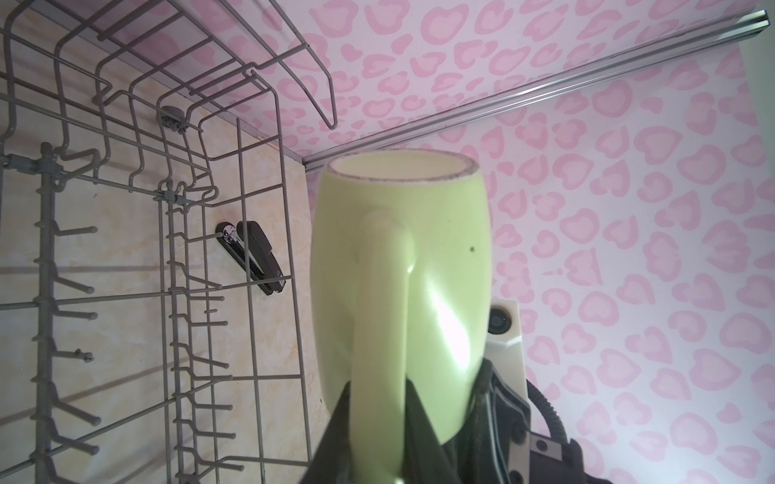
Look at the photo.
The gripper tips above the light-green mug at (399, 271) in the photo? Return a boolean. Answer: false
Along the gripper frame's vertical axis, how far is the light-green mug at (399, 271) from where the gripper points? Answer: up by 4.7 cm
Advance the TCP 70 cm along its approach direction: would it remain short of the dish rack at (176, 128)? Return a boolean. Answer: false
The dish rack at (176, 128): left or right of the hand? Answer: left
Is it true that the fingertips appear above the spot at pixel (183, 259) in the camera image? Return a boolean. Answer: false
